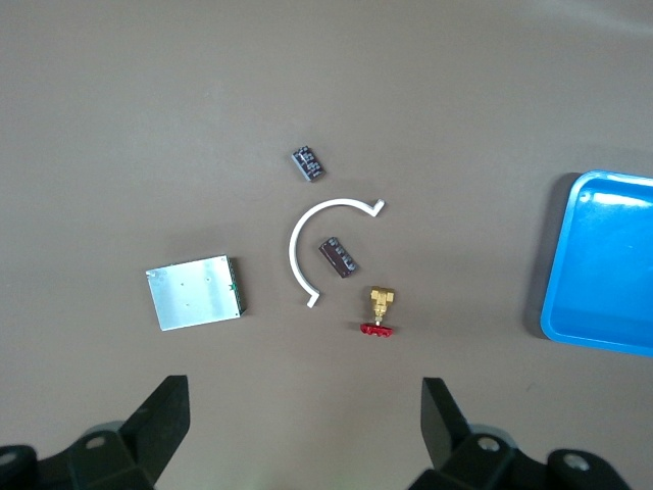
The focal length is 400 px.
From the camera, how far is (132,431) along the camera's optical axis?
0.377 feet

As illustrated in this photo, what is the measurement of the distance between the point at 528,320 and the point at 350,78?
471 millimetres

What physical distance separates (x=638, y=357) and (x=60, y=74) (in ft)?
3.342

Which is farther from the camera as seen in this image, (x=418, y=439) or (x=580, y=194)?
(x=418, y=439)

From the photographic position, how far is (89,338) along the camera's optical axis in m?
0.661

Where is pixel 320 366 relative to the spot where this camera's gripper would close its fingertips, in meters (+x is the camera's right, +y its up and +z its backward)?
(-0.004, -0.132, -0.490)

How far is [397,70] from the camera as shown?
23.21 inches

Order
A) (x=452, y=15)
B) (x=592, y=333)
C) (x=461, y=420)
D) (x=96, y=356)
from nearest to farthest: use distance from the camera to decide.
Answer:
1. (x=461, y=420)
2. (x=452, y=15)
3. (x=592, y=333)
4. (x=96, y=356)

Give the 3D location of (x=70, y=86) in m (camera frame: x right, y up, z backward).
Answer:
(-0.402, 0.253, -0.609)

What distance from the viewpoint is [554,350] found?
0.637m

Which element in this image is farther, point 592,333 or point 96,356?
point 96,356

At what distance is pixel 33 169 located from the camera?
62.7 cm

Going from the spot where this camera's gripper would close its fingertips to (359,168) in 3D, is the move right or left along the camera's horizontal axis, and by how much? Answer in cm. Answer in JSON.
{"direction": "right", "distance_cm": 5.6}

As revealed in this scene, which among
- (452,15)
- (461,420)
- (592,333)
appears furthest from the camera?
(592,333)

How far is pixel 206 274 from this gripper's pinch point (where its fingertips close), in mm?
478

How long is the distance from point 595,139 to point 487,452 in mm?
648

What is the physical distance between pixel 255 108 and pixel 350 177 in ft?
0.587

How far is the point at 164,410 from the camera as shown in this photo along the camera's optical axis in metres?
0.129

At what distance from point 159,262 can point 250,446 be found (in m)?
0.349

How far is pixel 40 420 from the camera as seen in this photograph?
683 millimetres

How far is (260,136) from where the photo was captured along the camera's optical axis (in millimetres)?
609

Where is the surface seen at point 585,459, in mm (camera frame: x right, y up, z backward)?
(62, -51, -95)

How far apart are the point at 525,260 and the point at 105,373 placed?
719 millimetres

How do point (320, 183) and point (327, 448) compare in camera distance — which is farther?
point (327, 448)

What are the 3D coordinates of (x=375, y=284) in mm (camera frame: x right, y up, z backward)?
(74, -56, -633)

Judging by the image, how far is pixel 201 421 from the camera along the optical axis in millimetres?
674

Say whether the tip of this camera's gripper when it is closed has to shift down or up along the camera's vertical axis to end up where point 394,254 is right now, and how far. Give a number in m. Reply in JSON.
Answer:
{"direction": "up", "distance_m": 0.054}
